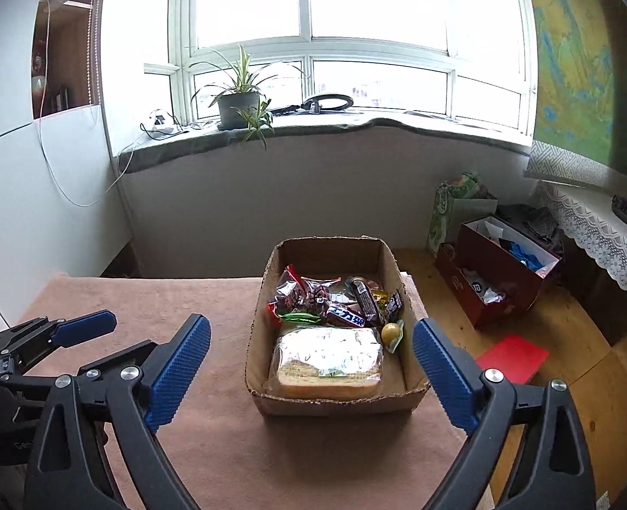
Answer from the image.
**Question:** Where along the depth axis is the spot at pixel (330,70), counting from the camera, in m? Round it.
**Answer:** 1.23

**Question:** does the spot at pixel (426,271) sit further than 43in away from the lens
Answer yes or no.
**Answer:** No.

